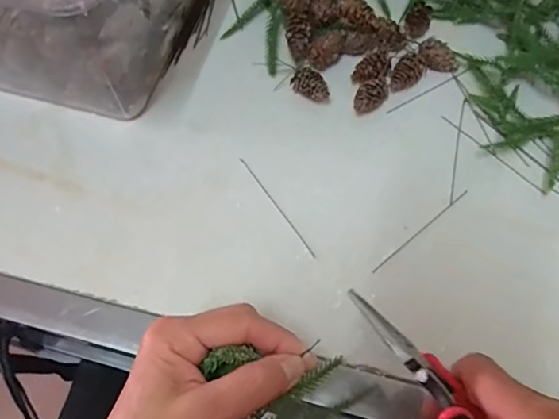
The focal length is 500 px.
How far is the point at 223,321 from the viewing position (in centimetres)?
26.1

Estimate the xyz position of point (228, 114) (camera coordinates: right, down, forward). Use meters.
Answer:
(-0.043, -0.079, 0.414)

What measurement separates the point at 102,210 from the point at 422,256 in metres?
0.244

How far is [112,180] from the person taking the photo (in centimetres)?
39.7

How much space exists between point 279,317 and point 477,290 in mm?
139

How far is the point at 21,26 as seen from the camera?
1.103 ft

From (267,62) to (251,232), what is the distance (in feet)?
0.512

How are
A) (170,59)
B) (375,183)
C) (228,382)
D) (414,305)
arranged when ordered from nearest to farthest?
(228,382)
(414,305)
(375,183)
(170,59)

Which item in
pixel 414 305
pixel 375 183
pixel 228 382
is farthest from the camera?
pixel 375 183

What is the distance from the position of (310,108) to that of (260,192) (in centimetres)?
8.7

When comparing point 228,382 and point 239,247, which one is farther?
point 239,247

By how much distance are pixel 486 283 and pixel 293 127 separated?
191 mm

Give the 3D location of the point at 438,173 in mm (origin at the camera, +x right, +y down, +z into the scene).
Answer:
(124, -28, 388)

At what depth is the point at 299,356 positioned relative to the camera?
26.3 cm

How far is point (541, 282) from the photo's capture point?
348mm

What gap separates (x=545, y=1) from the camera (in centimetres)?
43.2

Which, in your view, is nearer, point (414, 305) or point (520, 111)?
point (414, 305)

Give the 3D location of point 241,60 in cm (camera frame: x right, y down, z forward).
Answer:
(-3.3, -13.0, 43.5)

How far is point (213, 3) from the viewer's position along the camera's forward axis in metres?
0.469

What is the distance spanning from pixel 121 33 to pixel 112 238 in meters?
0.151

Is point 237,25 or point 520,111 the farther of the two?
point 237,25

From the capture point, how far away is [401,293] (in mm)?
347

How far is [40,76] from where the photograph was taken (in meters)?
0.388
